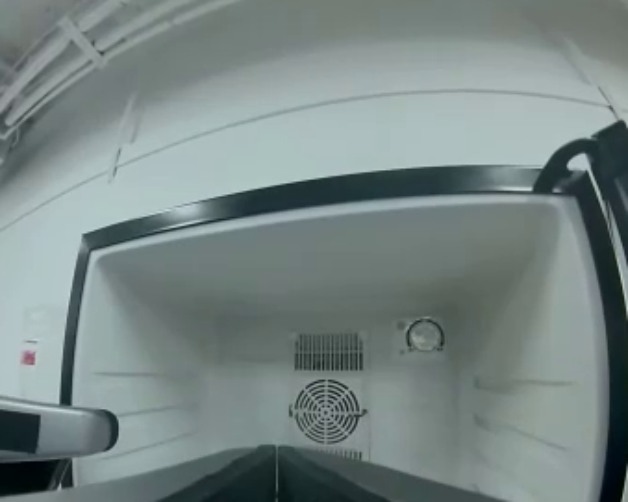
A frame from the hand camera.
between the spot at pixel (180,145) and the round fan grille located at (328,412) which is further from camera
That would be the spot at pixel (180,145).
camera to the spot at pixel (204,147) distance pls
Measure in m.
1.204 meters.
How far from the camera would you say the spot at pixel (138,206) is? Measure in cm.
I'd say 117.0 centimeters.
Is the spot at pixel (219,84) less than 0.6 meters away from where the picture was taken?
No.
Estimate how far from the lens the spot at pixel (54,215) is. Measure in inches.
The spot at pixel (54,215) sits about 53.0 inches away.
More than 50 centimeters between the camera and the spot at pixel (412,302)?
No.
